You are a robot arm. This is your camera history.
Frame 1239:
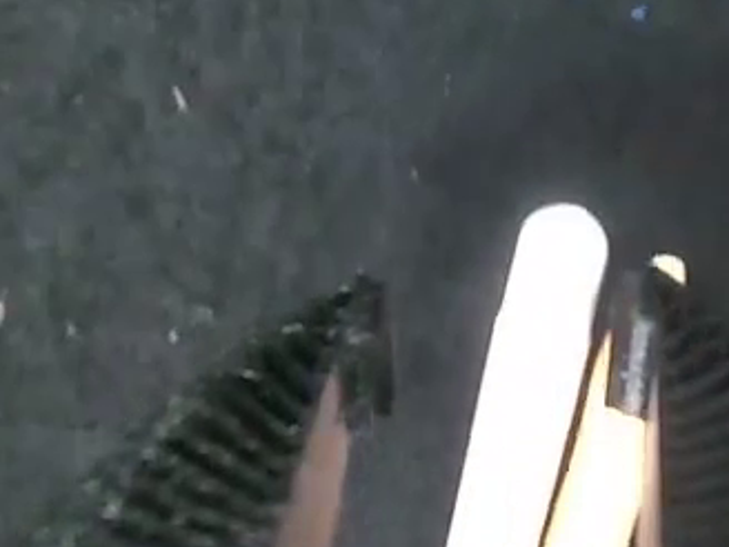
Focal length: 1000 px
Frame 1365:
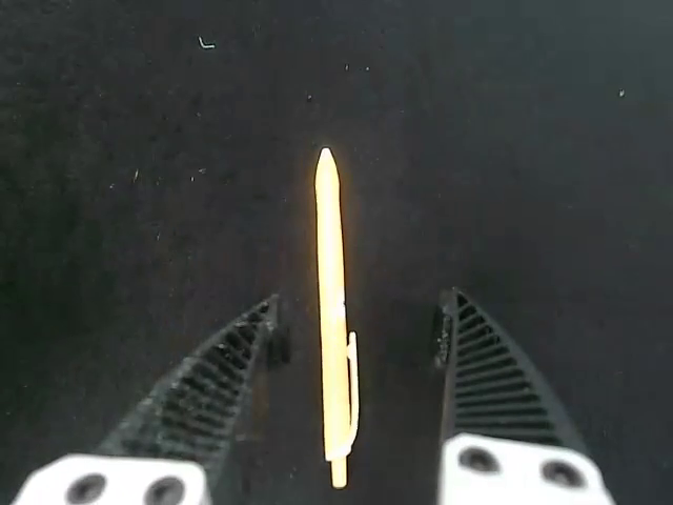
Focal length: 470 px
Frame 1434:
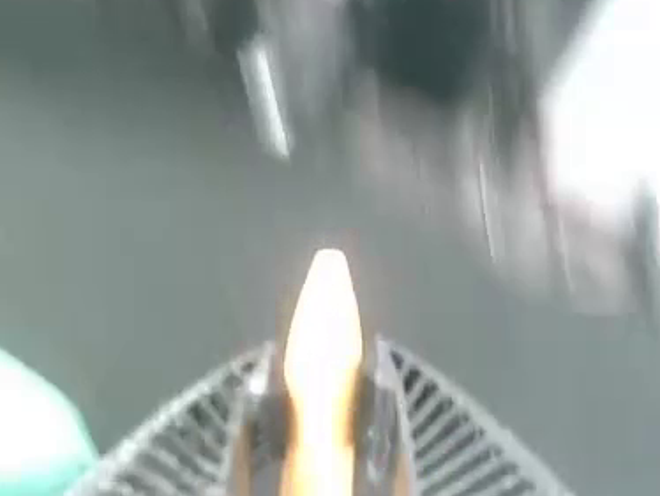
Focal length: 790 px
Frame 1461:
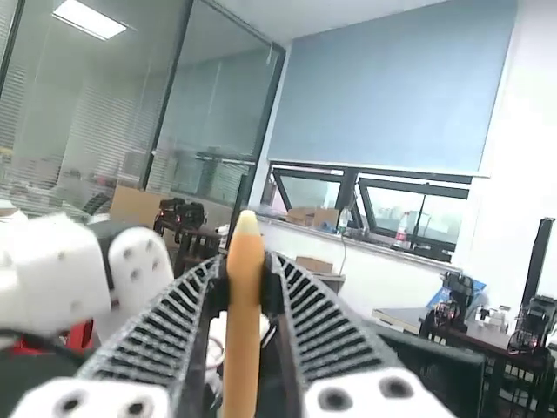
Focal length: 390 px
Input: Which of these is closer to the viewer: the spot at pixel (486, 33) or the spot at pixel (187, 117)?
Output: the spot at pixel (486, 33)
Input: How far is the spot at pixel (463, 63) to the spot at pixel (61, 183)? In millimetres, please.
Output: 2872 millimeters
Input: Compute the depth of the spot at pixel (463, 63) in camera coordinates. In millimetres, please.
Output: 2495 millimeters
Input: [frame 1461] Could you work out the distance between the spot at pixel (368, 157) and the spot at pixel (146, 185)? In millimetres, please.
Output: 1793 millimeters
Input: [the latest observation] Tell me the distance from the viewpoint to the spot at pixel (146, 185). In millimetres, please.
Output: 3227 millimeters
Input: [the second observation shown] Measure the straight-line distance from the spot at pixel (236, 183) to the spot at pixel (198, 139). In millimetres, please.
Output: 27 millimeters
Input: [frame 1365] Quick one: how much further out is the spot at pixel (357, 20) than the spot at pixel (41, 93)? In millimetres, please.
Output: 50 millimeters
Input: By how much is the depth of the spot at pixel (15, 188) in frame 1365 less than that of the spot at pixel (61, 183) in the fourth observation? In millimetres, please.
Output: 2670 millimeters
